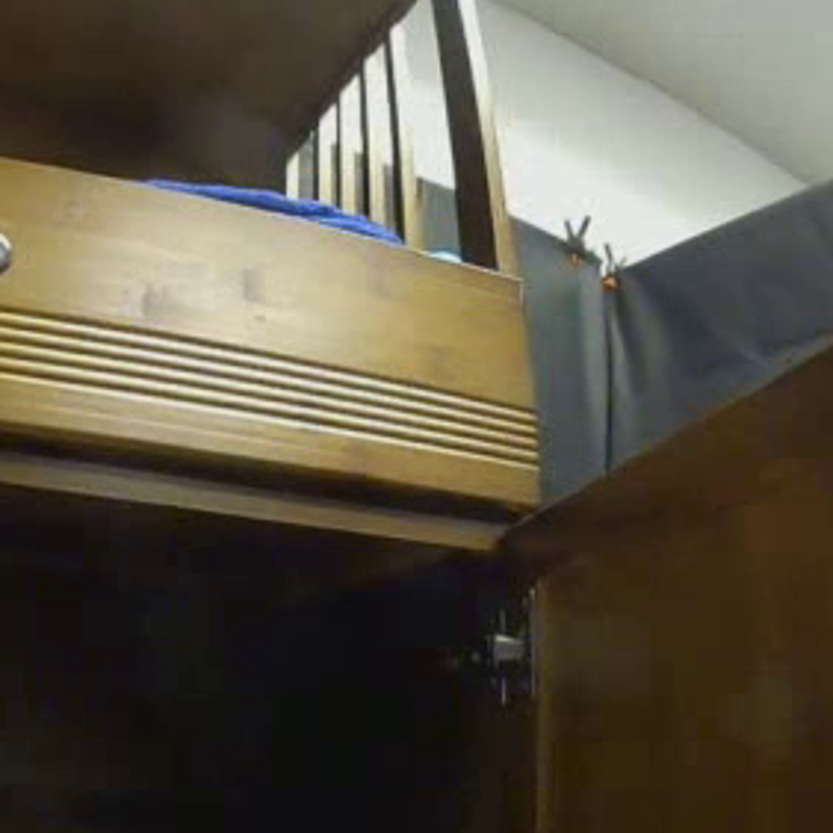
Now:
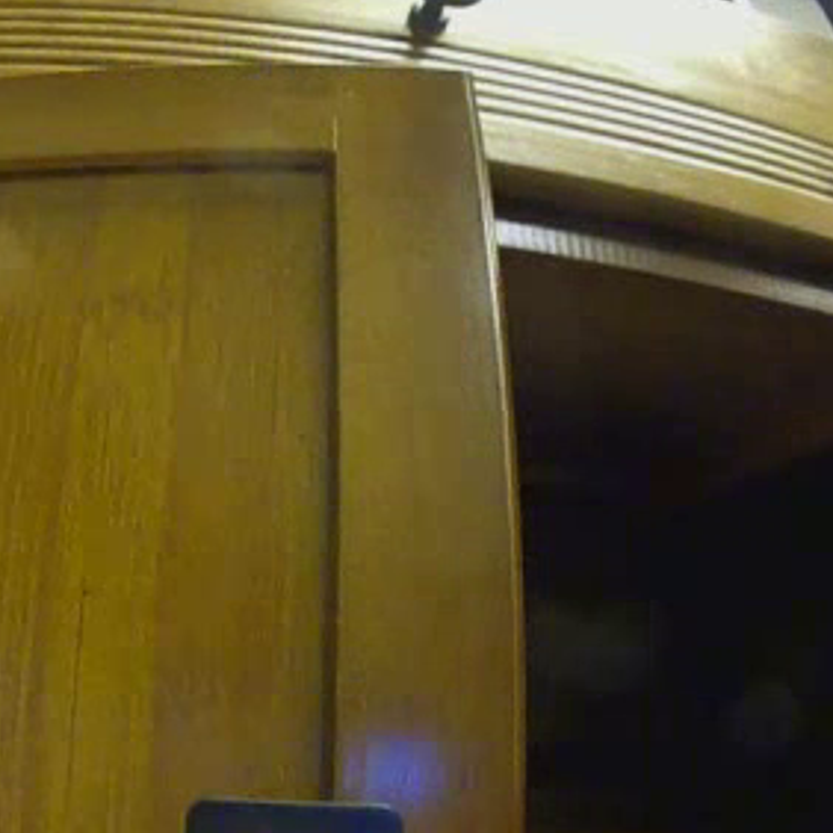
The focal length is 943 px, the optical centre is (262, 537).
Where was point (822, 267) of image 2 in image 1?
[293, 483]
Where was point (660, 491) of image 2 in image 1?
[259, 594]
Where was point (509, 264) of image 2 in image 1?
out of view
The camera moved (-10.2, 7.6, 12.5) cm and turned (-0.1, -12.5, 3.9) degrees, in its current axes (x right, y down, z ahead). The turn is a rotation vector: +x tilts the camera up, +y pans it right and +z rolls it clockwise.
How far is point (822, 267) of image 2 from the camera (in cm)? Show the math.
Match in image 1: (293, 483)
Lens distortion: too large to triangulate
Estimated depth ≈ 27.8 cm
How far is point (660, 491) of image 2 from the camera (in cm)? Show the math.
Match in image 1: (259, 594)
Lens distortion: too large to triangulate
Estimated depth ≈ 57.4 cm
